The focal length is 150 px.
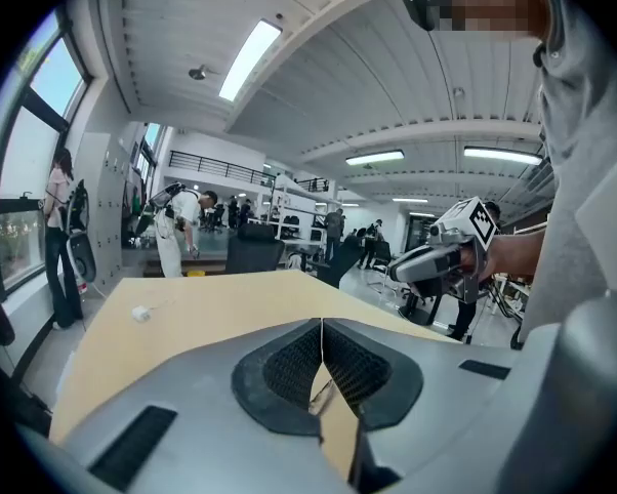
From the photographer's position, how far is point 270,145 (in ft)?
8.148

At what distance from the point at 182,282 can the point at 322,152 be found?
9.163 ft

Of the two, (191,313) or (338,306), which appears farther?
(338,306)

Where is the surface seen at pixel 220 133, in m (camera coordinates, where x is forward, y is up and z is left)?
(1.930, 1.755, 1.392)

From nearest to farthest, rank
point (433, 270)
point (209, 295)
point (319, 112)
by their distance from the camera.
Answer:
point (433, 270) < point (209, 295) < point (319, 112)

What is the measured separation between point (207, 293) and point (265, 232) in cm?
76.7

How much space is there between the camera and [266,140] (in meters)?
2.346

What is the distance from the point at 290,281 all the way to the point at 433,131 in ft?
7.858

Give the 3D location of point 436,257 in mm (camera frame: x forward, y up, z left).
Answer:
(165, -15, -167)

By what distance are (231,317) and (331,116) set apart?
7.716 ft

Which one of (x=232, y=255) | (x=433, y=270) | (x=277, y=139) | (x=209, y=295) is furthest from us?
(x=277, y=139)

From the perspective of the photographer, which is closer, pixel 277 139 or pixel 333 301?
pixel 333 301

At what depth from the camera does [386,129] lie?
67.12 inches

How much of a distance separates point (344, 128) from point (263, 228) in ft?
6.272

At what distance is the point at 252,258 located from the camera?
1176mm

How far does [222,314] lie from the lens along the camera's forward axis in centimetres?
40.2

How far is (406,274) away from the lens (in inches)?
7.02

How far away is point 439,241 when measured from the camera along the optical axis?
0.196 m

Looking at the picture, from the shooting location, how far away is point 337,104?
4.686ft

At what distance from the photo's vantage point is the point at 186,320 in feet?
1.085

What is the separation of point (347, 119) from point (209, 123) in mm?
2002

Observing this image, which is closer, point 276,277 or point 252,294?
point 252,294

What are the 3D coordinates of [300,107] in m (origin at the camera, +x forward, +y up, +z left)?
(1.545, 1.756, 0.122)
